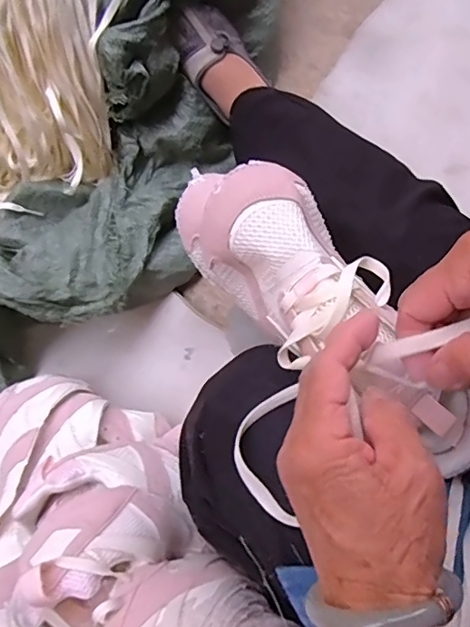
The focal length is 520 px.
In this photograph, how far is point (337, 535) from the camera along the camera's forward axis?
0.684 ft

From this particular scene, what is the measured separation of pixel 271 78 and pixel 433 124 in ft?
0.81

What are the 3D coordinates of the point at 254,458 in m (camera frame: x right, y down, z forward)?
(0.014, 0.089, 0.324)

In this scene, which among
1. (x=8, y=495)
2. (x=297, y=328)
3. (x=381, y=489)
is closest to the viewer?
(x=381, y=489)

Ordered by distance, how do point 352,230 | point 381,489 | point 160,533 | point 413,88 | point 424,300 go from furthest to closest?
point 413,88 > point 160,533 > point 352,230 > point 424,300 > point 381,489

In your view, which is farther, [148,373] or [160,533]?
[148,373]

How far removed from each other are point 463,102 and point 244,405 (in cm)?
61.4

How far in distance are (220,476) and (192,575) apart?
0.382ft

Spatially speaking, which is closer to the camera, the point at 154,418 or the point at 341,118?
the point at 154,418

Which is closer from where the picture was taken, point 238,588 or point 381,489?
point 381,489

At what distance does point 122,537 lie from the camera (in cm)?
42.8

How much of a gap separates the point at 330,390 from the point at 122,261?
1.516ft

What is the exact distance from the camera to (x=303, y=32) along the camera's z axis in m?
0.76

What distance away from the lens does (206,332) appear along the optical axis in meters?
0.71

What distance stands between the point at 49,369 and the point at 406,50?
2.194ft

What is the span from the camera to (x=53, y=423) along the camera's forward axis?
1.891 ft

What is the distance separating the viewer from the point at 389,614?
0.20 m

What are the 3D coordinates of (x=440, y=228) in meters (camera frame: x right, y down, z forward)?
(0.153, -0.063, 0.362)

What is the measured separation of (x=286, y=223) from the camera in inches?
12.65

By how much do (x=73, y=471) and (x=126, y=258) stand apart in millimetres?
272

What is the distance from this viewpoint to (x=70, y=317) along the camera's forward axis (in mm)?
625

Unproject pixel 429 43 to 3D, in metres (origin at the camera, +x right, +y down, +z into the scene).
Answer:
(0.288, -0.400, 0.715)

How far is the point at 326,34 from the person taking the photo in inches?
29.36
